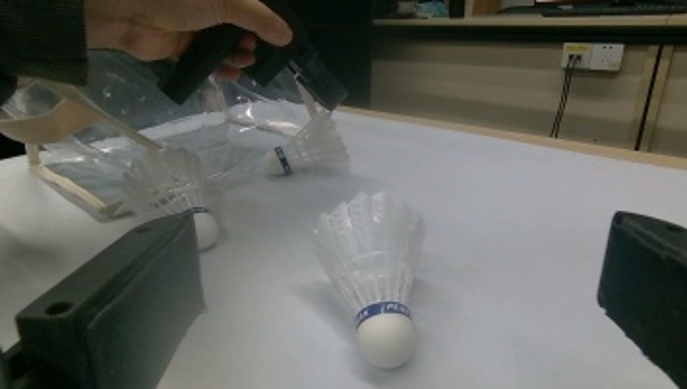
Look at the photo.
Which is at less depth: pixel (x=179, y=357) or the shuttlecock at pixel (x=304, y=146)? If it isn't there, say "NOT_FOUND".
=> pixel (x=179, y=357)
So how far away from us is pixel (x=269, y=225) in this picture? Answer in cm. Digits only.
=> 31.8
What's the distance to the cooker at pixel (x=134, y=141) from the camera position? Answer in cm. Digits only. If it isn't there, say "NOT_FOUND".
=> NOT_FOUND
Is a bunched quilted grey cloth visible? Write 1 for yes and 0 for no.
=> 0
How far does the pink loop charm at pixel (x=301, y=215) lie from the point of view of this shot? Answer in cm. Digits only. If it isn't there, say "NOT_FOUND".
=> NOT_FOUND
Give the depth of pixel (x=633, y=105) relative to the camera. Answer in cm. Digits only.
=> 131.2
